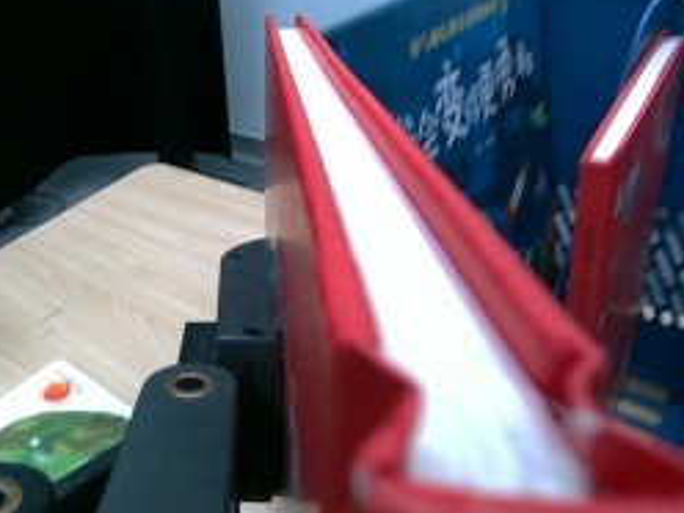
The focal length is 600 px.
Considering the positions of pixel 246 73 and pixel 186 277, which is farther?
pixel 246 73

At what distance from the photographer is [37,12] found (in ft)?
4.949

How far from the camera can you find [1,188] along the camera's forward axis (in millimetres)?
1611

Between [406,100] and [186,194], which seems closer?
[406,100]

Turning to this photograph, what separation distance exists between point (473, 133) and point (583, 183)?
0.108 metres

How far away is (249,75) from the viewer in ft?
6.280

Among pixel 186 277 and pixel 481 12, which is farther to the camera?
pixel 186 277

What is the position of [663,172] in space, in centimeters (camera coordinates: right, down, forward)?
(18.8, -5.0, 38.6)

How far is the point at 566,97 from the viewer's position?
404 mm

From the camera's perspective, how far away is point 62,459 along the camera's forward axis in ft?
1.278

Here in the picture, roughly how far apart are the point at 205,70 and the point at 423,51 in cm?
149.8

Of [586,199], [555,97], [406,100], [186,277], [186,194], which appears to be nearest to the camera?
[586,199]

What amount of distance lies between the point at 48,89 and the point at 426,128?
5.443ft

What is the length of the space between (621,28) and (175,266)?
1.386ft

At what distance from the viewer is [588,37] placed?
38.0 cm

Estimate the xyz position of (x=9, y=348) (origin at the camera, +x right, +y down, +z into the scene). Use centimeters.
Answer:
(-29.5, 8.3, 49.3)

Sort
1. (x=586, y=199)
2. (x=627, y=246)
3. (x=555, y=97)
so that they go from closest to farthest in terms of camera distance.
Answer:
(x=586, y=199) → (x=627, y=246) → (x=555, y=97)

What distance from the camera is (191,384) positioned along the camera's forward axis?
0.264ft

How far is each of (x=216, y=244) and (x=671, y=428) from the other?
41.9 cm

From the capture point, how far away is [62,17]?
157.7 centimetres

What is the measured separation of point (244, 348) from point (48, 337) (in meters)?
0.484

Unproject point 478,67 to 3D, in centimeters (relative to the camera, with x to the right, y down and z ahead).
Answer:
(7.0, -9.9, 32.6)

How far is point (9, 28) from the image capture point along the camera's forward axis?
144.9 centimetres
